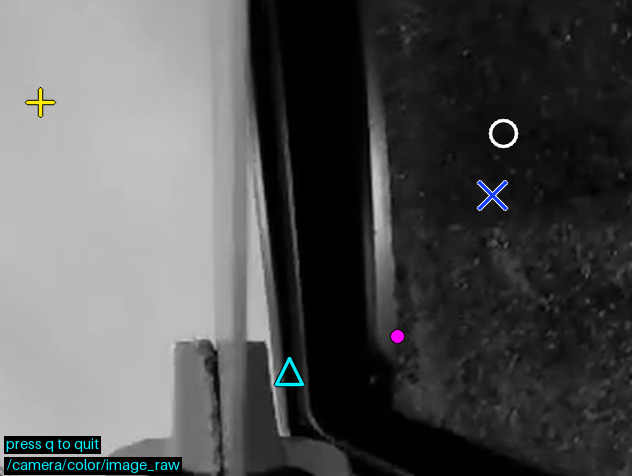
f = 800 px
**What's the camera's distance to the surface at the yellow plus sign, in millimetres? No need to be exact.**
About 313 millimeters.

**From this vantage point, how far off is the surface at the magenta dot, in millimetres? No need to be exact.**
About 217 millimeters.

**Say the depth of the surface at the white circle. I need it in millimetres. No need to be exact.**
About 173 millimeters.

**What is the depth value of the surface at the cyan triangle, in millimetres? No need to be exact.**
About 218 millimeters.

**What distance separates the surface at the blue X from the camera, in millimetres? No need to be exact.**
About 182 millimeters.

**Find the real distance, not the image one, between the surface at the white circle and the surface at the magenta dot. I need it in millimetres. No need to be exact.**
About 69 millimeters.

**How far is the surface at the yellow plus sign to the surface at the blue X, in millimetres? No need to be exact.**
About 209 millimeters.

